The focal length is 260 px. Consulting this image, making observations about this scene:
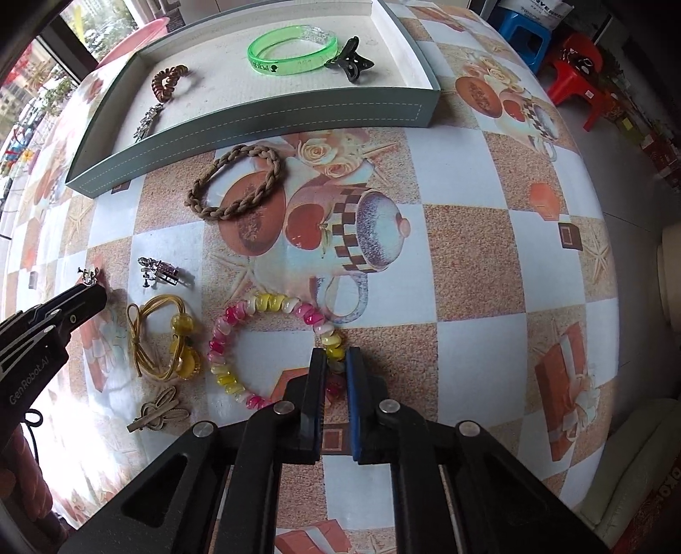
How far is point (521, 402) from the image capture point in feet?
0.397

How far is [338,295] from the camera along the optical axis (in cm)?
13.3

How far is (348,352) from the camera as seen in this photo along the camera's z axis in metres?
0.114

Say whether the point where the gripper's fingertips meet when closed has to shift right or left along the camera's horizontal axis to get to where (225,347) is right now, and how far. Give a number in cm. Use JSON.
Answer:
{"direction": "left", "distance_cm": 6.0}

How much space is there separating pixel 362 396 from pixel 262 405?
2.66 inches

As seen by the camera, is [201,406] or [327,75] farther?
[327,75]

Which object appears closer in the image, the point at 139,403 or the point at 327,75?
the point at 139,403

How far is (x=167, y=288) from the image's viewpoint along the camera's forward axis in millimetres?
136

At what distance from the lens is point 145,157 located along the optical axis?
0.129m

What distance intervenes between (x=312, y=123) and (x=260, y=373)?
0.490ft

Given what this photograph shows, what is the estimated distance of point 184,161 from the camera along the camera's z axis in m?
0.148

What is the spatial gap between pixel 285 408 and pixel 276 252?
0.284 feet

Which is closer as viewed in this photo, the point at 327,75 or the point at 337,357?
the point at 337,357

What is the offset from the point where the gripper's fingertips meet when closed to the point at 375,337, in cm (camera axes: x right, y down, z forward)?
(2.0, -1.3, 0.1)

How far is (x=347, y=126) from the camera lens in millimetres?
144

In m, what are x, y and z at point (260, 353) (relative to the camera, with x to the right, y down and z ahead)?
(-0.038, 0.032, 0.130)

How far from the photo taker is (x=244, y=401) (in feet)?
0.407

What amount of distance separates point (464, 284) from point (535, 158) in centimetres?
13.0

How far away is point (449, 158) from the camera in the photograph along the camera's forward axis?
14.2cm

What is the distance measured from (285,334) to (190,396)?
7.1cm

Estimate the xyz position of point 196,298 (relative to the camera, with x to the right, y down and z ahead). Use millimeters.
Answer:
(-78, 4, 135)

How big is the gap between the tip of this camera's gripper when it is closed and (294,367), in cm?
2.1

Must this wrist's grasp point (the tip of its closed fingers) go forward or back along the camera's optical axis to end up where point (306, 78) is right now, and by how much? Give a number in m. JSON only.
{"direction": "forward", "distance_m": 0.020}

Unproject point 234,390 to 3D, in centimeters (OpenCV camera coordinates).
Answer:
(-5.3, 5.3, 12.5)

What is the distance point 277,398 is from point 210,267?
0.081 m
